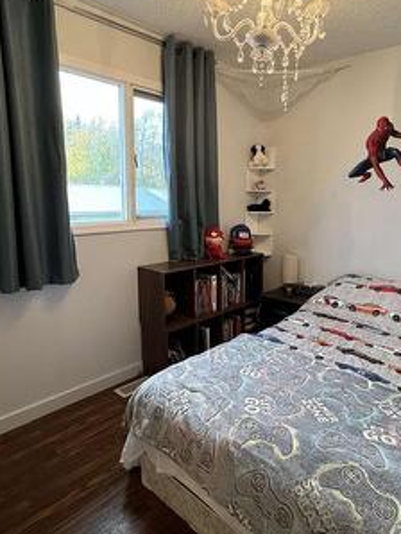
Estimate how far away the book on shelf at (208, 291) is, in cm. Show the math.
Opposite edges: (206, 273), (206, 314)
Physical span ≈ 30.6 cm
Apparent span = 314 - 273 = 41 px
Focal length ≈ 360 px
Depth = focal length · physical span / apparent span = 360 · 30.6 / 41 = 268.7 cm
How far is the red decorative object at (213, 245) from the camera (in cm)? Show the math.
Opposite edges: (213, 225), (216, 260)
Physical span ≈ 27.3 cm
Apparent span = √((216 - 213)² + (260 - 225)²) = 35 px
Depth = focal length · physical span / apparent span = 360 · 27.3 / 35 = 280.8 cm
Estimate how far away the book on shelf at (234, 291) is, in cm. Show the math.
Opposite edges: (223, 269), (225, 308)
Physical span ≈ 31.7 cm
Apparent span = √((225 - 223)² + (308 - 269)²) = 39 px
Depth = focal length · physical span / apparent span = 360 · 31.7 / 39 = 292.6 cm
